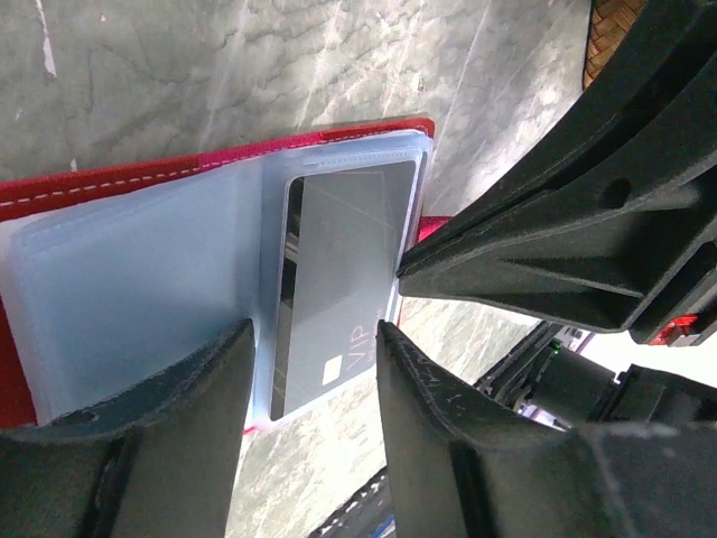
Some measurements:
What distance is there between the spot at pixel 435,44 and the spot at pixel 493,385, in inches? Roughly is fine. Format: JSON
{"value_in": 12}
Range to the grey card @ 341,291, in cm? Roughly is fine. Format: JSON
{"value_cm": 16}
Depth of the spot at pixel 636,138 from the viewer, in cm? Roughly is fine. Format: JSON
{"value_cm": 13}
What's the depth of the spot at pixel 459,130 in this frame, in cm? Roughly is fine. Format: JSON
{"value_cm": 20}
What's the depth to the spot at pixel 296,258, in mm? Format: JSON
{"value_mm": 138}
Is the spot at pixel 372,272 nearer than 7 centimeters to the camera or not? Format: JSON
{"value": false}
